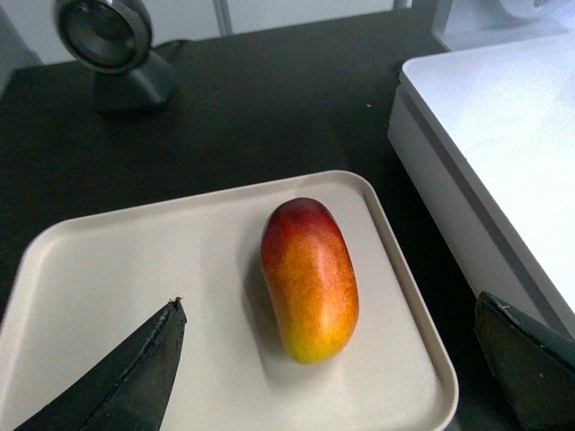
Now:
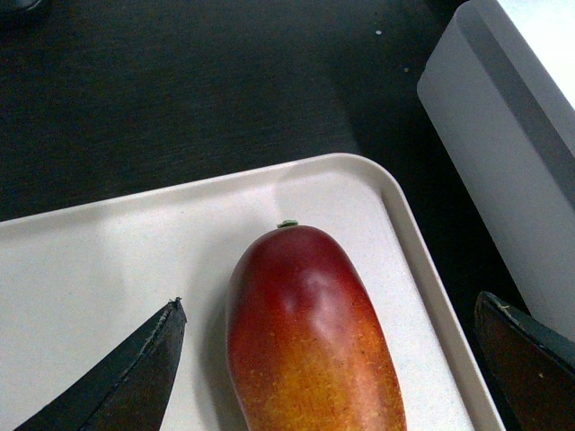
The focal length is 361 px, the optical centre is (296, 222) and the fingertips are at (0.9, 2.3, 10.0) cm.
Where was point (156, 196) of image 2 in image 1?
[222, 194]
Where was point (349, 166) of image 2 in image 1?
[343, 178]
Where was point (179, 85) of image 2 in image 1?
[240, 140]
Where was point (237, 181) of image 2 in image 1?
[272, 186]
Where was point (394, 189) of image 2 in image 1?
[371, 191]
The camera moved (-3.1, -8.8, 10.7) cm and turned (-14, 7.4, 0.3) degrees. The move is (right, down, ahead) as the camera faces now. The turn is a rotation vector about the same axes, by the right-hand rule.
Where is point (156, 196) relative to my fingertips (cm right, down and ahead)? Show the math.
In image 1: (222, 194)
Lens distortion: small
Without the rotation = (222, 194) rotated by (14, -7.4, -0.3) degrees = (166, 99)
Parallax in y = 99 - 196 = -97 px
Pixels from centre = 99 - 222 = -123 px
Depth = (focal length · move down - pixels from centre · move ahead) / parallax = (361 · (-8.8) - (-123) · 10.7) / (-97) = (-3176.8 - (-1316.1)) / (-97) = -1860.7 / (-97) = 19.2 cm
Right of the camera = (x - centre x) · depth / focal length = (156 - 296) · 19.2 / 361 = -7.4 cm
Down from the camera = (y - centre y) · depth / focal length = (196 - 222) · 19.2 / 361 = -1.4 cm
Offset = (right, down, depth) - fingertips = (-7.4, -1.4, 19.2) - (0.9, 2.3, 10.0) = (-8.3, -3.7, 9.2) cm
Between the fingers? no
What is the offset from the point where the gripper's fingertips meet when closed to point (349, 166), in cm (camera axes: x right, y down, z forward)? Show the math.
In image 1: (343, 178)
Lens distortion: small
Without the rotation = (343, 178) rotated by (14, -7.4, -0.3) degrees = (297, 84)
Parallax in y = 84 - 166 = -82 px
Pixels from centre = 84 - 222 = -138 px
Depth = (focal length · move down - pixels from centre · move ahead) / parallax = (361 · (-8.8) - (-138) · 10.7) / (-82) = (-3176.8 - (-1476.6)) / (-82) = -1700.2 / (-82) = 20.7 cm
Right of the camera = (x - centre x) · depth / focal length = (349 - 296) · 20.7 / 361 = 3.0 cm
Down from the camera = (y - centre y) · depth / focal length = (166 - 222) · 20.7 / 361 = -3.2 cm
Offset = (right, down, depth) - fingertips = (3.0, -3.2, 20.7) - (0.9, 2.3, 10.0) = (2.1, -5.5, 10.7) cm
Between the fingers? no
